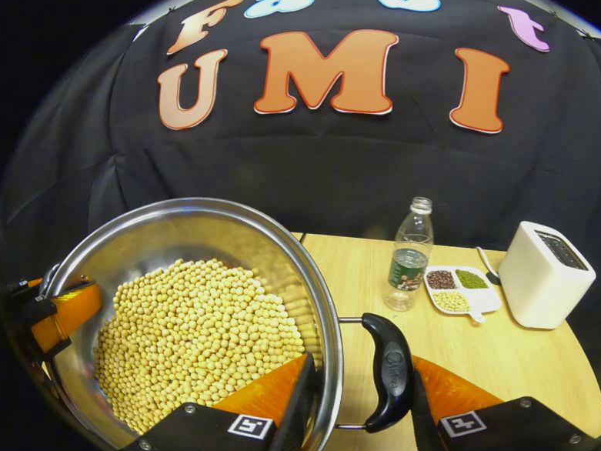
The z-distance from the camera to the spot at (368,232) is 0.69 meters.
The image puts the pot at (182,224) at a depth of 0.20 meters.
The camera's distance to the plastic bottle at (409,255) comes out to 0.34 meters.
The spot at (277,377) and the wooden table at (520,360) differ in depth, and the closer of them is the spot at (277,377).
Of the white toaster at (543,275) and the spot at (356,74), nearest the camera position is the white toaster at (543,275).
The image puts the spot at (196,371) at a depth of 0.14 meters.
